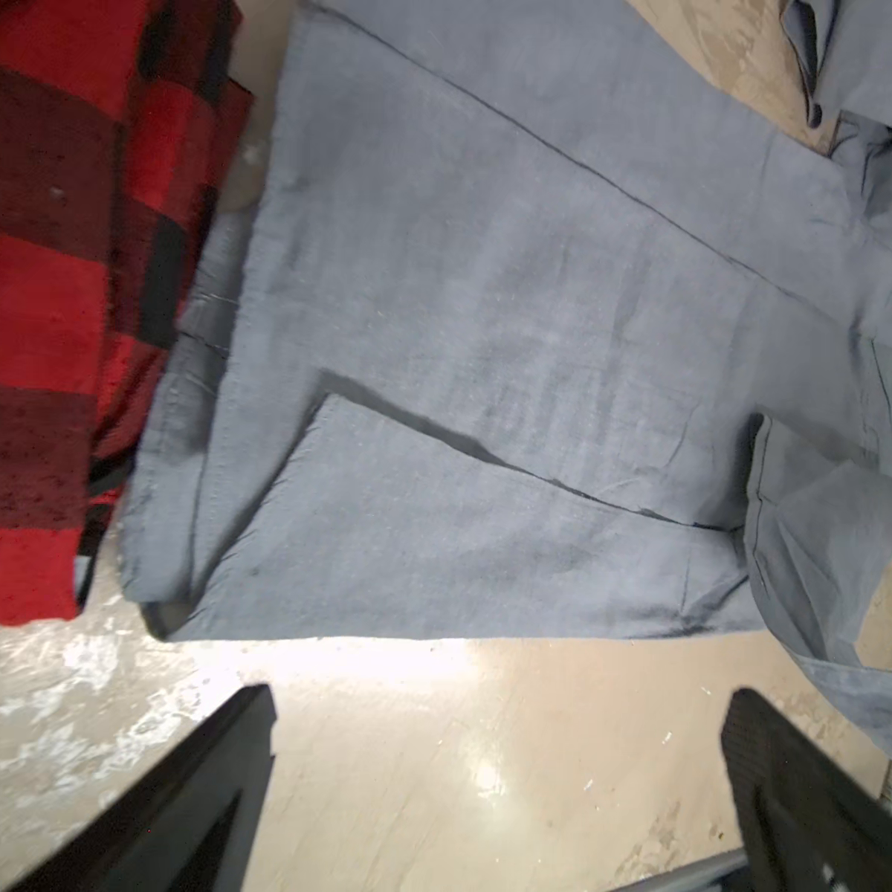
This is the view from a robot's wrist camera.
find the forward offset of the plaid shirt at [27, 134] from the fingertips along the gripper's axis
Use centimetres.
About 8.7 centimetres along the axis.
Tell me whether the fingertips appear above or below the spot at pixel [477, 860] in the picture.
The fingertips appear above the spot at pixel [477, 860] in the picture.
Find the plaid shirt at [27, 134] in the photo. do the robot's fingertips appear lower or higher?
In the photo, the robot's fingertips appear lower than the plaid shirt at [27, 134].
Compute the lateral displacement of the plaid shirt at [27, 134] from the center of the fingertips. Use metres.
My estimate is 0.119 metres to the left.
